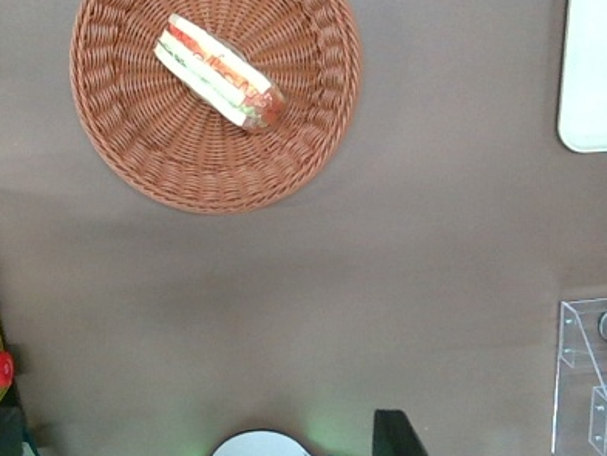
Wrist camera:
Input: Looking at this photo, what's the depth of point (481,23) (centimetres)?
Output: 66.1 centimetres, roughly.
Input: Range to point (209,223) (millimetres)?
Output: About 697 millimetres.
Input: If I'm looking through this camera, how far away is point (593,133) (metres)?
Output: I'd estimate 0.707 metres.
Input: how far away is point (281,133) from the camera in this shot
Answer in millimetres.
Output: Somewhere near 657 millimetres.
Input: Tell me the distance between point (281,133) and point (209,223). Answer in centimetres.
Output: Just about 13.7 centimetres.
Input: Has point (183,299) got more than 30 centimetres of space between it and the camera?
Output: yep
